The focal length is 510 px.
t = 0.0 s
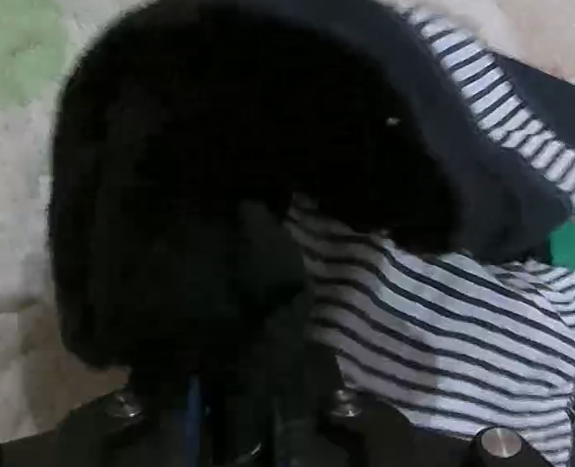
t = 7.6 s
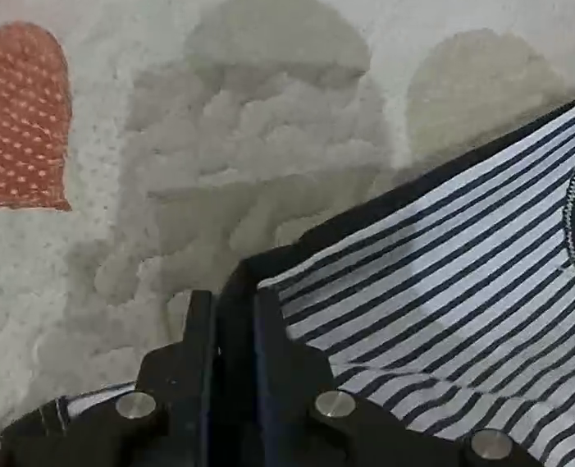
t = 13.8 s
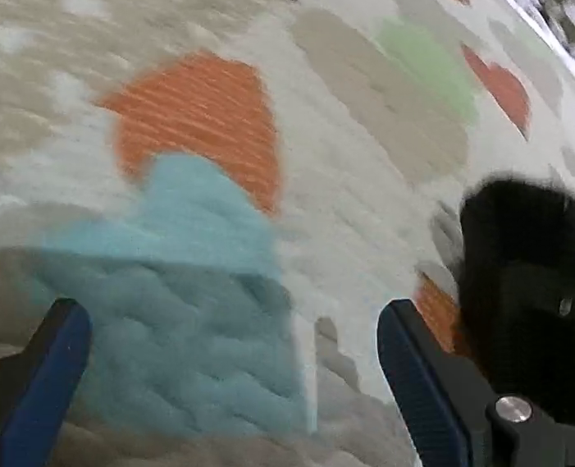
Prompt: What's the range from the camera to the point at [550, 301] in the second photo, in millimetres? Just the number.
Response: 154

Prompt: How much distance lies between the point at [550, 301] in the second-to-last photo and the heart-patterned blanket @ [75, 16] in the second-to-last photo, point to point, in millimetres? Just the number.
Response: 210

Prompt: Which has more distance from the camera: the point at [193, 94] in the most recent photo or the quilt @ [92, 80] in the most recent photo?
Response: point at [193, 94] in the most recent photo

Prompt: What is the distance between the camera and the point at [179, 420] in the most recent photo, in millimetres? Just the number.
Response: 129

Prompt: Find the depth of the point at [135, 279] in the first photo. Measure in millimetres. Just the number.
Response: 92

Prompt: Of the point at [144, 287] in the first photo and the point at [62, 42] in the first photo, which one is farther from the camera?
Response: point at [62, 42] in the first photo

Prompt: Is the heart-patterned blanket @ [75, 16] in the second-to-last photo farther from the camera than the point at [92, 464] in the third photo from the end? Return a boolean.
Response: true

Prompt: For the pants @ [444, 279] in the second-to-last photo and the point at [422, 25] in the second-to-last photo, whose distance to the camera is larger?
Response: point at [422, 25] in the second-to-last photo

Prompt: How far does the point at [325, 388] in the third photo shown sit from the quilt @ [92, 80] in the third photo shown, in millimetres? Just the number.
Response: 124

